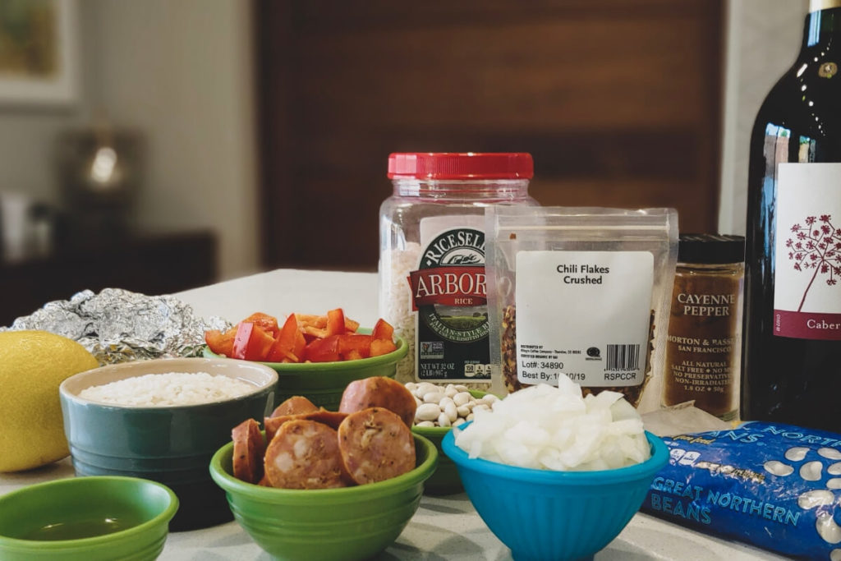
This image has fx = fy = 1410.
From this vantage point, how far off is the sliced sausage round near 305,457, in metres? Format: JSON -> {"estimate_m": 0.708}
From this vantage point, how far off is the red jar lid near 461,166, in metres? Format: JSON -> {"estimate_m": 0.931}
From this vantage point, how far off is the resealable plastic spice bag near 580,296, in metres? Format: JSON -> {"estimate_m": 0.857}
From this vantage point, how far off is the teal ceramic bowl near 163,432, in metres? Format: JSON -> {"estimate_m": 0.771}
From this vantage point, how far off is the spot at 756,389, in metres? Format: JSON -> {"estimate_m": 0.877}
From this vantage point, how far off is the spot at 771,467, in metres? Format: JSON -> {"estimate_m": 0.765}
